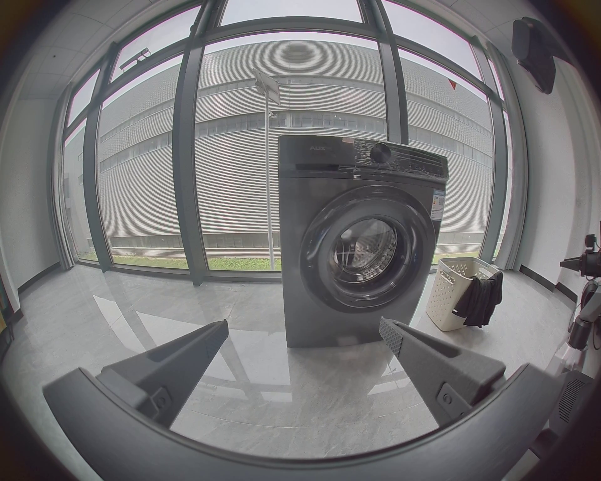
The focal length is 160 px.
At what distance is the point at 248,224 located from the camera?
1.144m

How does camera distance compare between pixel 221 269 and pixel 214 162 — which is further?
pixel 221 269

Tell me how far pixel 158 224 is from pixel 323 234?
1.446 metres

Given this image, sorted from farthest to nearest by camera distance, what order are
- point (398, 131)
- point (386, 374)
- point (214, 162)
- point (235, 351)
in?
1. point (214, 162)
2. point (398, 131)
3. point (235, 351)
4. point (386, 374)

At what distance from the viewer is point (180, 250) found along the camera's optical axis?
1197 mm

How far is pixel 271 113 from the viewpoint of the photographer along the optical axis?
902mm

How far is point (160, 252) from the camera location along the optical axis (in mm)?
1201

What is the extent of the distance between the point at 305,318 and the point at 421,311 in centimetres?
78.8

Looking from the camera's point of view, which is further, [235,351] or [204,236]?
[204,236]

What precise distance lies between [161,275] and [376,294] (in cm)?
168.1

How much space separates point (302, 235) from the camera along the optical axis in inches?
19.08

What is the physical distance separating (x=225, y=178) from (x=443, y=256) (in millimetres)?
2033

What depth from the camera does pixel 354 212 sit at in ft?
1.429

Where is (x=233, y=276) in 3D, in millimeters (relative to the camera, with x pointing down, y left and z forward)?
(279, 514, 1199)

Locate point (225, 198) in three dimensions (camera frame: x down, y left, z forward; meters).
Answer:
(-0.304, 0.529, 1.081)

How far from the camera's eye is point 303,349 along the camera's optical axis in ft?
2.157

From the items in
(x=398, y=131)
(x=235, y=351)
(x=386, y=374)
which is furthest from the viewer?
(x=398, y=131)

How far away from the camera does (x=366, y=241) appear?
540mm

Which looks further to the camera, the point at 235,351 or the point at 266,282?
the point at 266,282

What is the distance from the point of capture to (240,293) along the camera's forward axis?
42.20 inches

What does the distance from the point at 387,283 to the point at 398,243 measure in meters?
0.154

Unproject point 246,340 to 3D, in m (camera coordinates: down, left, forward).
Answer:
(0.488, 0.260, 0.693)

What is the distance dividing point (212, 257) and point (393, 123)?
167.6cm
